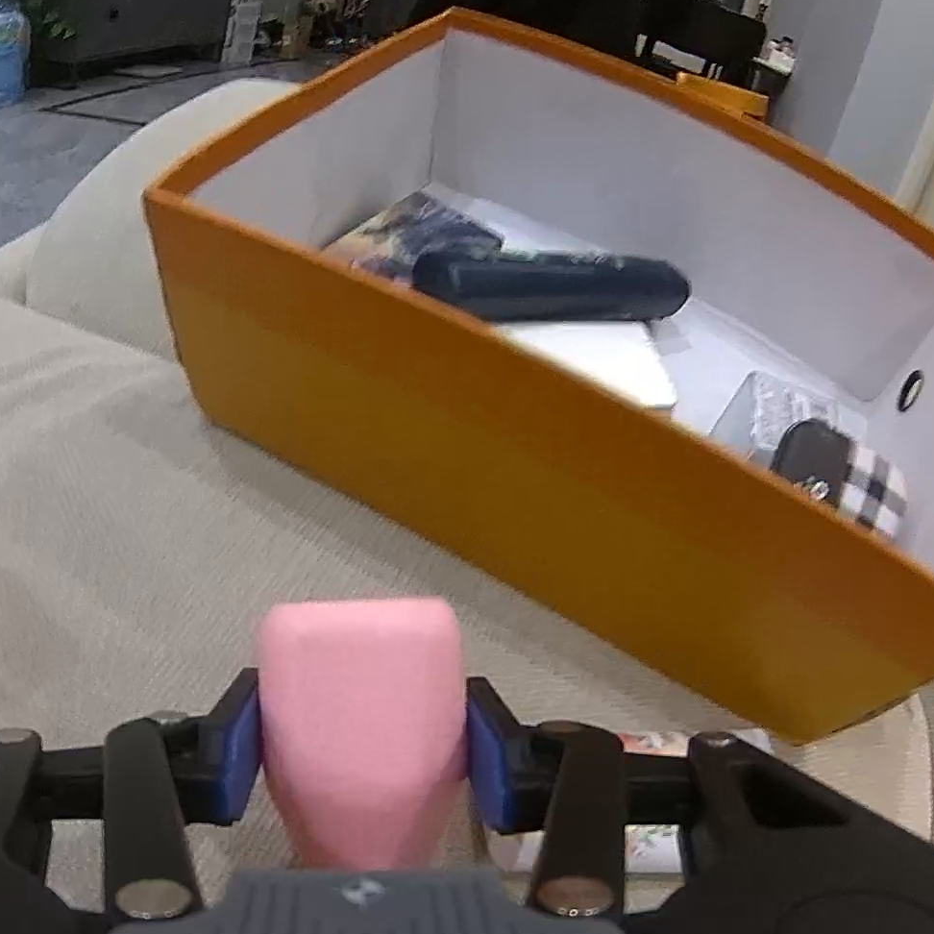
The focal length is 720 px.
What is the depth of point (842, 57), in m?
1.23
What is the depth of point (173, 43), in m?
2.69
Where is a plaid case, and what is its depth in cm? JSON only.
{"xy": [850, 479], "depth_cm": 22.5}
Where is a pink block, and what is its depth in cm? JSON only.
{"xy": [360, 719], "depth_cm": 12.1}
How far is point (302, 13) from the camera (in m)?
3.81
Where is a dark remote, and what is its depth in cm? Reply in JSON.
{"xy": [553, 283], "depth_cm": 29.2}
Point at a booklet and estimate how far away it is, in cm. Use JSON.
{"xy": [408, 233], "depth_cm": 32.9}
